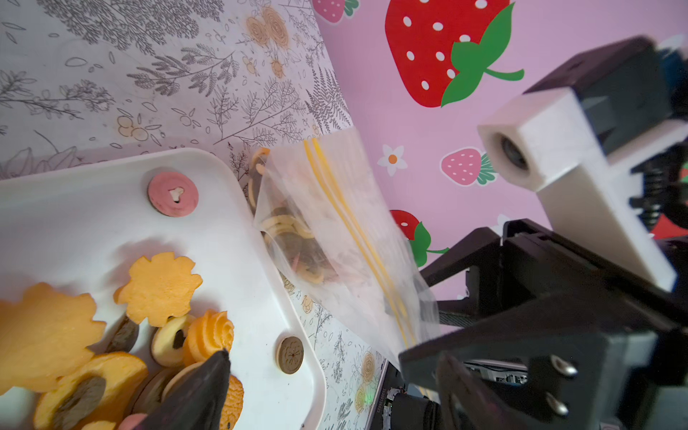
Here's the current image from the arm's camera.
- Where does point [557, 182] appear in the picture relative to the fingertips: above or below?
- above
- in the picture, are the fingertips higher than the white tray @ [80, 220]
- no
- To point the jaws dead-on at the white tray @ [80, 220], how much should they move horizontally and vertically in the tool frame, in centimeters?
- left: 14.3 cm, up: 2.9 cm
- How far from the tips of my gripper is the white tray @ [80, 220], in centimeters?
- 15.7 cm
